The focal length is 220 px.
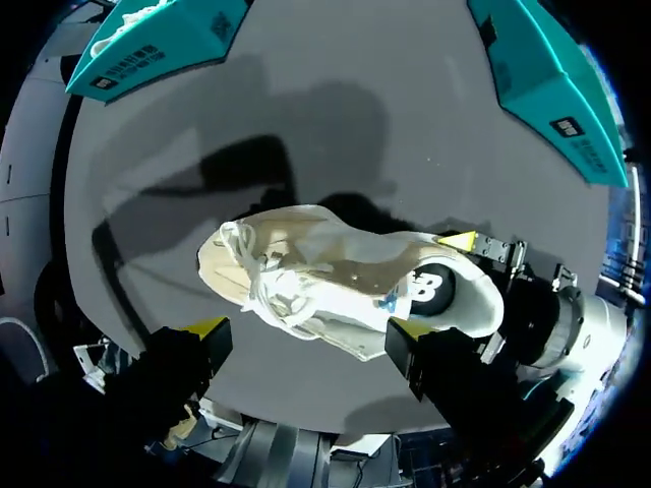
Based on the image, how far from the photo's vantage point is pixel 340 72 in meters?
0.20

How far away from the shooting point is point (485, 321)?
11.9cm

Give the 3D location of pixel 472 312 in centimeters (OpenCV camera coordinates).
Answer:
(12.9, 5.8, 14.0)

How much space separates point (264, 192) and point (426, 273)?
19.1 cm

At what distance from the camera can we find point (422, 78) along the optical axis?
0.18m

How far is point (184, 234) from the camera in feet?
0.82

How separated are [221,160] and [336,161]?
138 millimetres

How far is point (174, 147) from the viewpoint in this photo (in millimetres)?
230

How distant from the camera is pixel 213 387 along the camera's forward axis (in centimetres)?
30.5

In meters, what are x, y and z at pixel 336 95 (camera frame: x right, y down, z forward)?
(0.020, -0.169, 0.202)

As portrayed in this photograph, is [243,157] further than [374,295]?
Yes

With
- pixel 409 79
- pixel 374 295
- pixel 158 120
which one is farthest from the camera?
pixel 158 120

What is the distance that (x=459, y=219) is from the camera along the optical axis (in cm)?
21.4

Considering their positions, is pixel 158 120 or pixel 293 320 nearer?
pixel 293 320

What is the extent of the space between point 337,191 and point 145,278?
33.5 centimetres

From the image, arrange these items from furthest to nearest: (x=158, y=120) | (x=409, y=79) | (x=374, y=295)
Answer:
(x=158, y=120) → (x=409, y=79) → (x=374, y=295)

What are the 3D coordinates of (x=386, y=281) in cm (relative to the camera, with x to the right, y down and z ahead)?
(4.2, 2.4, 13.0)

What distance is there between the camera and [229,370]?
0.946ft

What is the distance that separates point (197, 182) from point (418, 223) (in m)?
0.27

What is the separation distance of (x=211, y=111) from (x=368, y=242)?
9.99 inches

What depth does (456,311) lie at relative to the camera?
0.549ft

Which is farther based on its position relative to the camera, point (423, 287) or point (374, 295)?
point (423, 287)

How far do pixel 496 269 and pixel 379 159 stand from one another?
21.8 centimetres
